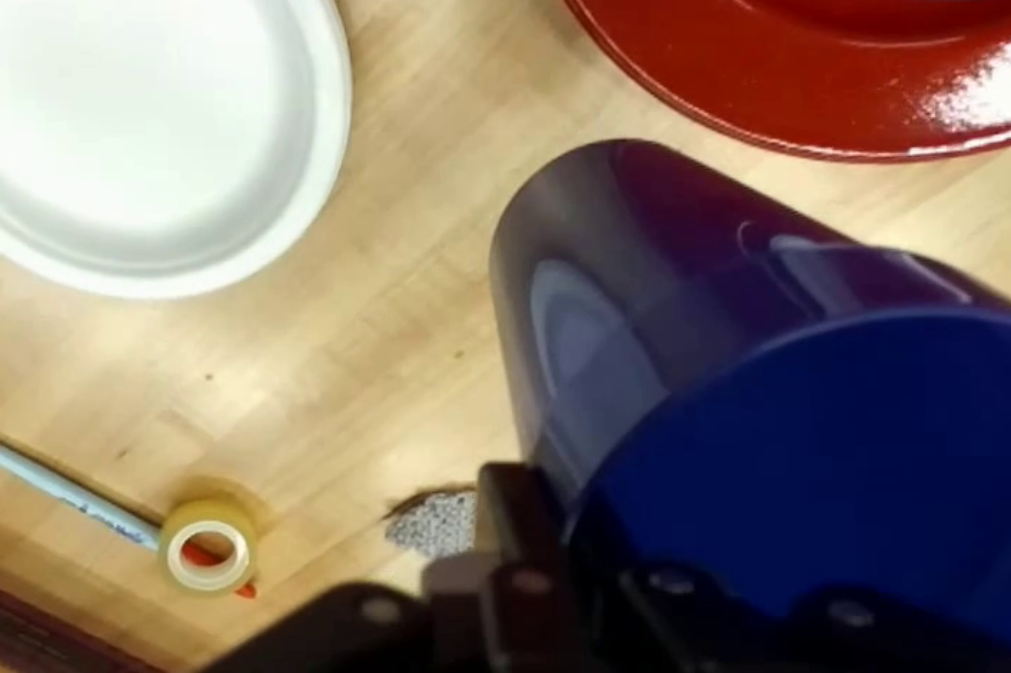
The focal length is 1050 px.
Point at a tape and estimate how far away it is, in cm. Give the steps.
Position in the image: (208, 509)
Edges: (206, 500), (206, 592)
Size in the image = 592 - 500 = 92 px
Real size ~ 4.4 cm
Distance = focal length * real size / size in the image = 1050 * 4.4 / 92 = 50.2 cm
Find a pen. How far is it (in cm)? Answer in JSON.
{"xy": [72, 493], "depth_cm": 47.2}
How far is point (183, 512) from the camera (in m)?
0.476
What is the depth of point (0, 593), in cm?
52.5
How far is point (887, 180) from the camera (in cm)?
36.2
